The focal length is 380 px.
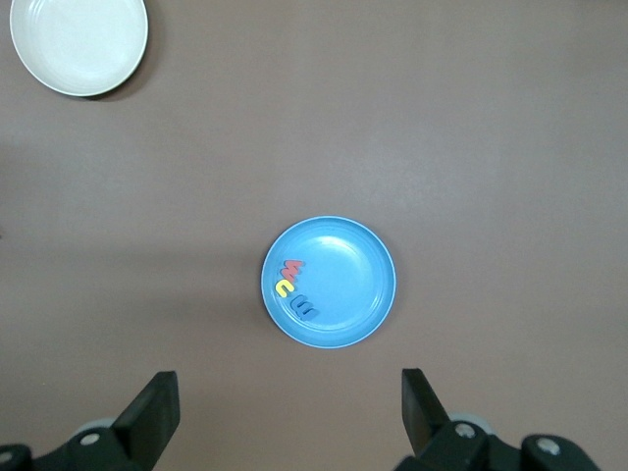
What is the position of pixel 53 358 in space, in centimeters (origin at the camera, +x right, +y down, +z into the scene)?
(-41.7, 19.3, 59.7)

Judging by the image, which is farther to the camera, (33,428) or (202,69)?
(33,428)

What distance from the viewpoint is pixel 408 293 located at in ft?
1.90

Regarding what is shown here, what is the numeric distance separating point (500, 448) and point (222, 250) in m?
0.52

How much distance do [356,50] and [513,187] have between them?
12.26 inches

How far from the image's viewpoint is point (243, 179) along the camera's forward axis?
574 millimetres

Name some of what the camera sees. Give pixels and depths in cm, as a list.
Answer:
- cream plate (78, 44): 56.2 cm
- blue plate (343, 265): 57.4 cm

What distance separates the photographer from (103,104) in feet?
1.87

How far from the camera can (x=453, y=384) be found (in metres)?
0.59

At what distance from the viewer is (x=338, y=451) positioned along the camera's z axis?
598mm

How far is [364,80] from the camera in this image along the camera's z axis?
56.2 cm

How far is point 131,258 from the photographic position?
584mm

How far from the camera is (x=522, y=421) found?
23.21 inches

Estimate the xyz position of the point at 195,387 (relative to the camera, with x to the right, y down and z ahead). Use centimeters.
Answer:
(-19.0, 23.7, 59.5)

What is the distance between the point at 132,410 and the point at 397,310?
0.50 meters

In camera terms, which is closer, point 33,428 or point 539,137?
point 539,137

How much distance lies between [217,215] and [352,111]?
0.842 ft
